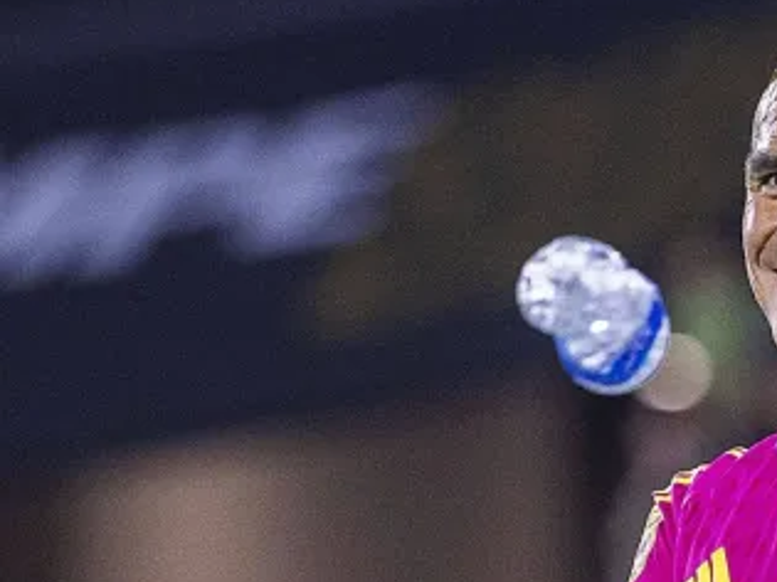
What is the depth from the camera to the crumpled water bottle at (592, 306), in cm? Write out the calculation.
Opposite edges: (545, 244), (651, 378)
Actual size across the line of sight: about 24.9 cm
Size in pixels = sqrt((651 - 545)^2 + (378 - 244)^2) = 171 px
Focal length: about 5850 px
Distance from the camera = focal length * actual size / size in pixels = 5850 * 24.9 / 171 = 851.8 cm
